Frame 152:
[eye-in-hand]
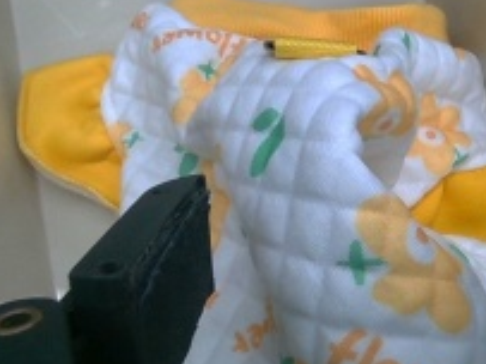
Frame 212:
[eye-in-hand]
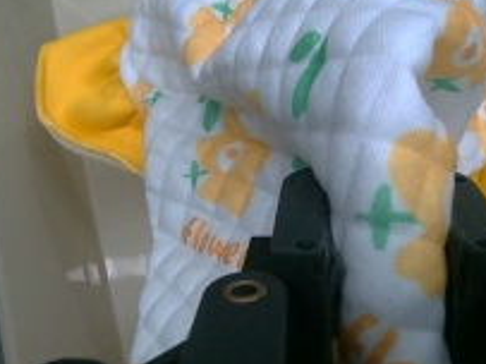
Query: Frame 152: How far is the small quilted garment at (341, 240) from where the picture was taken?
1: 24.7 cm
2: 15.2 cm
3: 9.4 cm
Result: 3
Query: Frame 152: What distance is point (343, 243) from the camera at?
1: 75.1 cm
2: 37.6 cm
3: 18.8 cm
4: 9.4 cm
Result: 4
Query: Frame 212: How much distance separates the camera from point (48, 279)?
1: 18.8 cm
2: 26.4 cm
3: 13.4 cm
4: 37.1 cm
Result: 1
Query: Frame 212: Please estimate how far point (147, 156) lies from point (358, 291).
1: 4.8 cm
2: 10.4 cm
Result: 2
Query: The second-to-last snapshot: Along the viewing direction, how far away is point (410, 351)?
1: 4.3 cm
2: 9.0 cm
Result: 2
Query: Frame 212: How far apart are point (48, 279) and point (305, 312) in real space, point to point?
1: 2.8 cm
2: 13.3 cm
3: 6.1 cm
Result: 2
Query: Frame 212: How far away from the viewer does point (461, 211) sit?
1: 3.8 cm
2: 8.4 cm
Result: 2
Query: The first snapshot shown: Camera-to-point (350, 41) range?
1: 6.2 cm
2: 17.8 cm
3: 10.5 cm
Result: 2
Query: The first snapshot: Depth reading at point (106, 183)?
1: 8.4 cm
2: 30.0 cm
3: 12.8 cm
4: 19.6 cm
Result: 4
